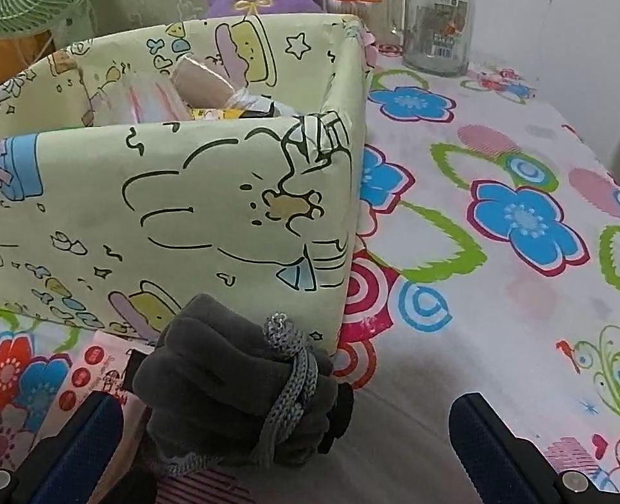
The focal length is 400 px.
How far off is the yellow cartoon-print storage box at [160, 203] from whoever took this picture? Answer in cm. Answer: 9.4cm
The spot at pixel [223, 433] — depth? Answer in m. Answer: 0.099m
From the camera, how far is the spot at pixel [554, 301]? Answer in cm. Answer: 16.7cm
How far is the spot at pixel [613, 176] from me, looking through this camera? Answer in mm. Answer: 586mm
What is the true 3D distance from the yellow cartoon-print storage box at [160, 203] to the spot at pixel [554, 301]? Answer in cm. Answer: 17.8cm
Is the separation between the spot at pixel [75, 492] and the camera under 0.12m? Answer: yes
